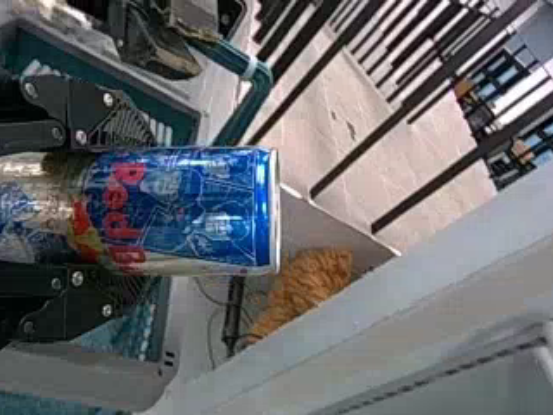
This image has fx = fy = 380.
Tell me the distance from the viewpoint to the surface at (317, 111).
168 cm.
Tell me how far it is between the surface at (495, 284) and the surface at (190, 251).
17 cm.
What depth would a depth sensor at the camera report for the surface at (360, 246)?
133 cm.
